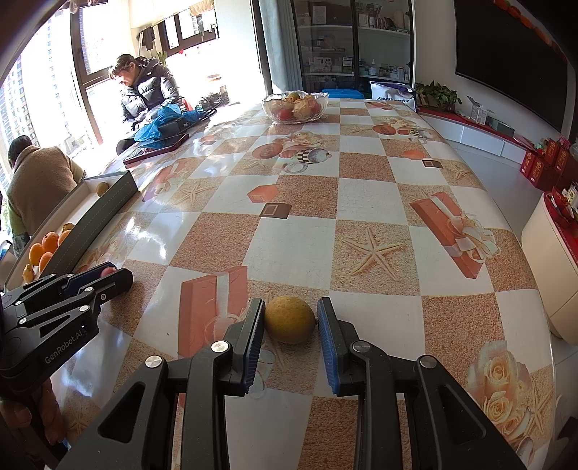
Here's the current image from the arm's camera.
Of the surface at (x=186, y=99) and the round yellow fruit located at (x=289, y=319), which one is farther from the camera?
Answer:
the surface at (x=186, y=99)
distance from camera to the surface at (x=319, y=91)? A rough figure will do.
Answer:
1498 mm
Are the camera and the surface at (x=292, y=267) separated by more than 70 mm?
Answer:
yes
How far away from the viewer does the surface at (x=256, y=405) sit? A rough figure will do.
Answer:
94 mm
Depth ordering question: the surface at (x=458, y=158) in front of the surface at (x=248, y=97) relative to the camera?
Answer:
yes
What is the distance between the camera and the surface at (x=461, y=305)? A rough figure will do.
Answer:
113 mm
Using depth, how far is the surface at (x=458, y=158) from the round yellow fruit located at (x=289, y=319)? A rough figure will do.
Answer:
311 mm
